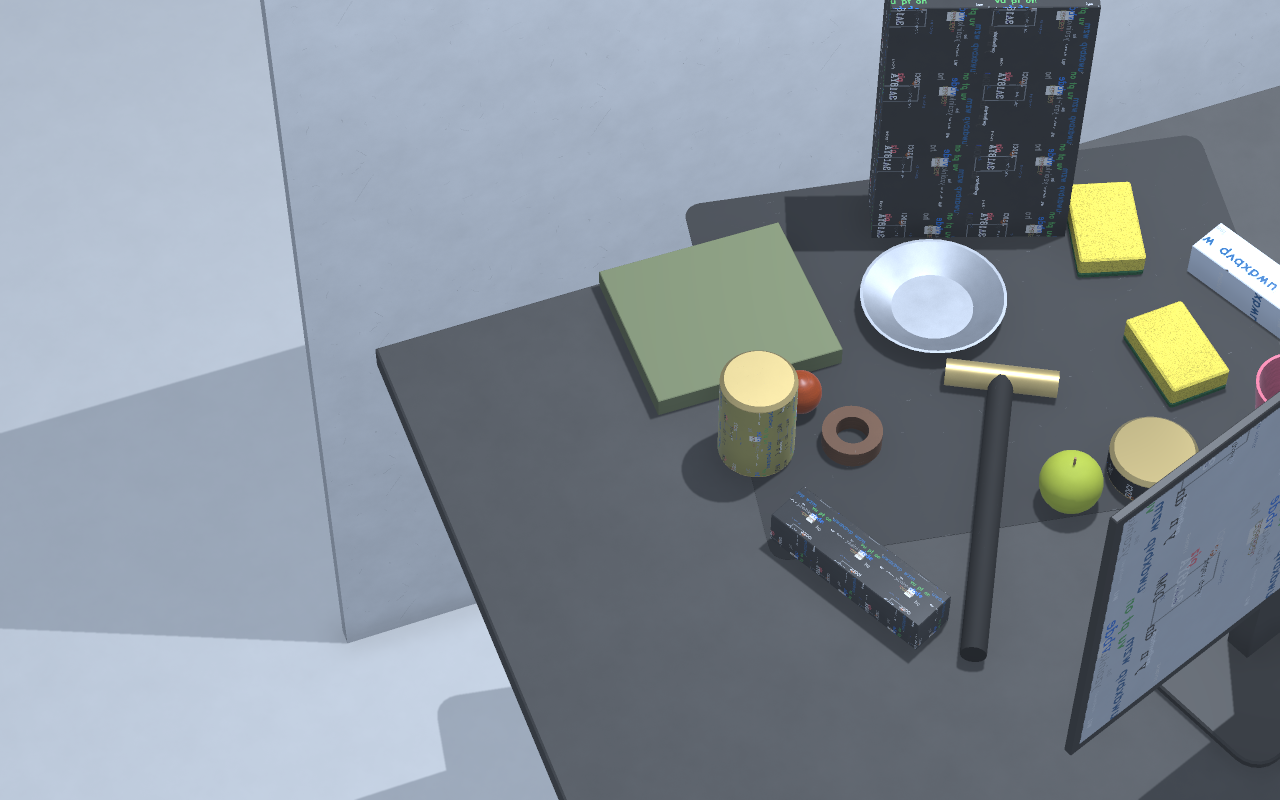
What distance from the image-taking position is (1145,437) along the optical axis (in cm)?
312.5

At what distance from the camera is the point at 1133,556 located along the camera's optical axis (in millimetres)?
2609

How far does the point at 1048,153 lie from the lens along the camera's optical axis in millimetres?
3222

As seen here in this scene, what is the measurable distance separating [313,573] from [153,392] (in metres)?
0.37

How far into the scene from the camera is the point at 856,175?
3767mm

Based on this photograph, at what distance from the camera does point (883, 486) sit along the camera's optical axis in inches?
123.36

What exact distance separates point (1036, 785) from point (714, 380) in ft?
1.72

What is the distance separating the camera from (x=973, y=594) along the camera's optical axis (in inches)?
119.25

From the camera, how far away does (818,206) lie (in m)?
3.35

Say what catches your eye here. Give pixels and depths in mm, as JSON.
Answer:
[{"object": "can", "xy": [757, 413], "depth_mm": 3055}]

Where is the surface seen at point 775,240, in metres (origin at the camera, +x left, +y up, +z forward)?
(-0.136, 0.160, 3.290)

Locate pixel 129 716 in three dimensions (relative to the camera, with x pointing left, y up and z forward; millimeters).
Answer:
(631, -391, 4056)

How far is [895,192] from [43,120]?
5.860 ft

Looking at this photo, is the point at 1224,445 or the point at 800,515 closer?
the point at 1224,445

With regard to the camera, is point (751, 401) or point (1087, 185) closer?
point (751, 401)

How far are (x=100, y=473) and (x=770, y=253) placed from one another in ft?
4.35

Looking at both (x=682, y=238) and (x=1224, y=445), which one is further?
(x=682, y=238)

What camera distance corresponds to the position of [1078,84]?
10.313 feet
